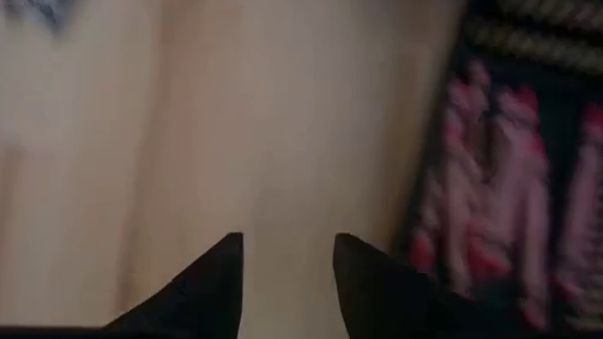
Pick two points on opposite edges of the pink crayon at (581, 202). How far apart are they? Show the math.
Real span ≈ 9.6 cm
Edges: (567, 297), (597, 104)
Span in the image = √((597 - 567)² + (297 - 104)²) = 195 px
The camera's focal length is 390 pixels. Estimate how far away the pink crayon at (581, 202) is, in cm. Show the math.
Depth = focal length · real span / span in the image = 390 · 9.6 / 195 = 19.2 cm
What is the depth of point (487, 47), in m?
0.18
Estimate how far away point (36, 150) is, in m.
0.22
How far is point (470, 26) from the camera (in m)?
0.17
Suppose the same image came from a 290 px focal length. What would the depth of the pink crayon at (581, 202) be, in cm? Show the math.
Depth = focal length · real span / span in the image = 290 · 9.6 / 195 = 14.3 cm
